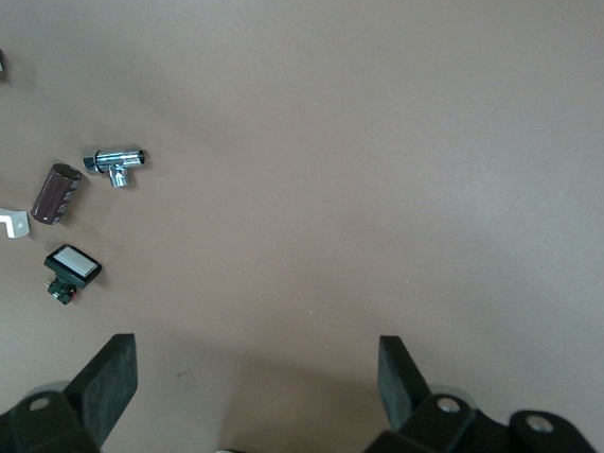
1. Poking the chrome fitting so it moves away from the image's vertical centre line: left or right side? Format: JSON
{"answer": "right"}
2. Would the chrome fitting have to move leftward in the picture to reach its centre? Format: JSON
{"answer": "no"}
